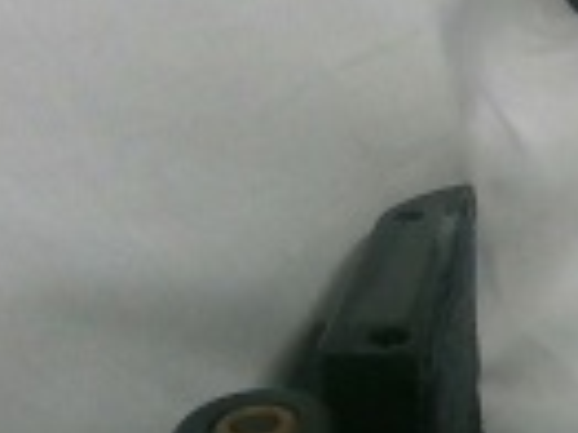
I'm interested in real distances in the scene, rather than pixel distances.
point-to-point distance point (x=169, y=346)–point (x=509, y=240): 4cm
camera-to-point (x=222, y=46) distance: 13cm
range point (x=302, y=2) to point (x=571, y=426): 6cm
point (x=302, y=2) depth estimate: 13cm
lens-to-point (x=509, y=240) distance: 11cm
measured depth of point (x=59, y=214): 12cm
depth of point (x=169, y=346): 10cm
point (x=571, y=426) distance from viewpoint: 10cm
